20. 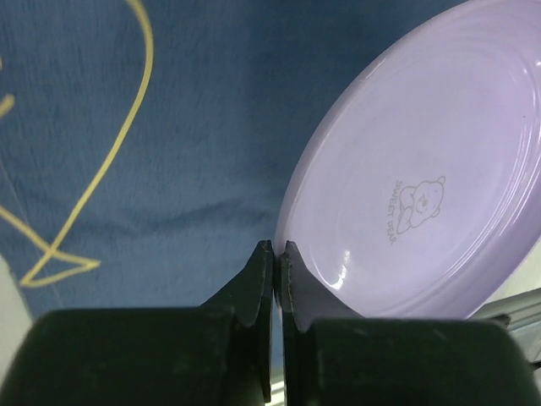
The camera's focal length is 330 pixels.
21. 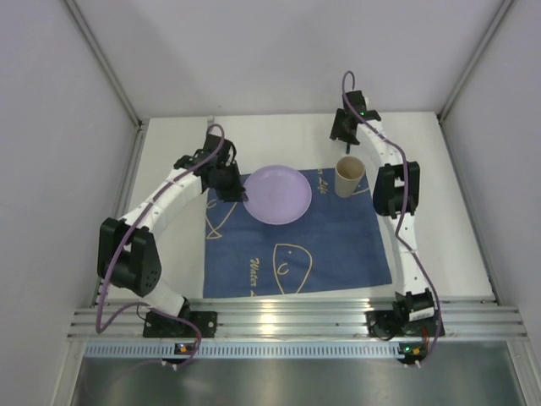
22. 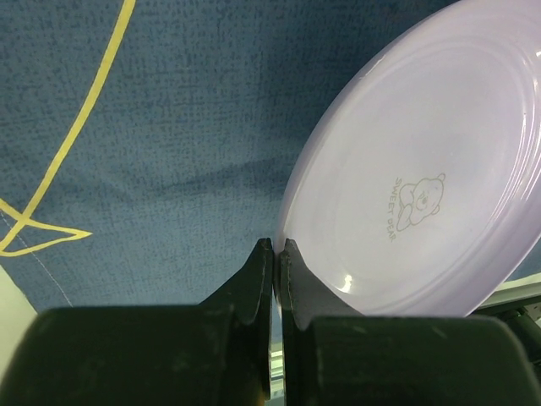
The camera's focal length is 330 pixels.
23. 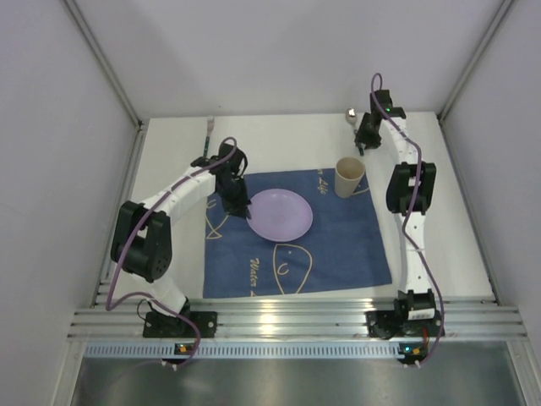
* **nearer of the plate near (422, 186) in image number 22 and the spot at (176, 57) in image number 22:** The spot at (176, 57) in image number 22.
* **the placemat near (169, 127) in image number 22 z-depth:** 16.3 cm.
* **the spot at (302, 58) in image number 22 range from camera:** 16.0 cm.
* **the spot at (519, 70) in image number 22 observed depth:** 15.6 cm.
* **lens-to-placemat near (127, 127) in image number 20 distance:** 20.6 cm.
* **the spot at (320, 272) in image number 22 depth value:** 17.0 cm.
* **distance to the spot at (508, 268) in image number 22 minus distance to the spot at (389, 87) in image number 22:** 9.0 cm.
